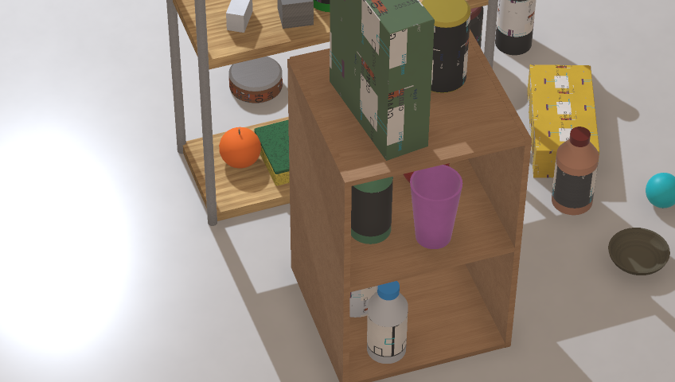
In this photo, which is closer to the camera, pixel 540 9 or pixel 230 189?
pixel 230 189

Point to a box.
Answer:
(384, 69)

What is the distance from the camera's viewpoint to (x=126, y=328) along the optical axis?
2.93m

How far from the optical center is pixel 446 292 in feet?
9.73

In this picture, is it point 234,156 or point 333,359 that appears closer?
point 333,359

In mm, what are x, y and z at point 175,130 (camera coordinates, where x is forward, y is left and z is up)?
(3207, 253, 94)

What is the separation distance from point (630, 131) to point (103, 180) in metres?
0.82

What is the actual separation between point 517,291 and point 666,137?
408mm

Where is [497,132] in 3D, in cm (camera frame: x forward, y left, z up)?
(261.8, -20.4, 7.5)

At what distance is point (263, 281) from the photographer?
299.0 cm

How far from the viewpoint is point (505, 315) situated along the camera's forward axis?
286.4cm

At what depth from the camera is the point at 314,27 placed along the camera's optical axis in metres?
2.89

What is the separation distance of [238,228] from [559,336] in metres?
0.51

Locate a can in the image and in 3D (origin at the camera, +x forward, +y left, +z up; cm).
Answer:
(449, 43), at (260.1, -14.2, 18.7)

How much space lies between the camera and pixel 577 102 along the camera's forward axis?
317.1cm

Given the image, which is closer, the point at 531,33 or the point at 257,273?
the point at 257,273

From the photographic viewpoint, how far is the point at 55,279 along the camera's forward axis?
2.99 meters

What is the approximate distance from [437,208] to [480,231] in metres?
0.12

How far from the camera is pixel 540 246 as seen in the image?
304.0cm
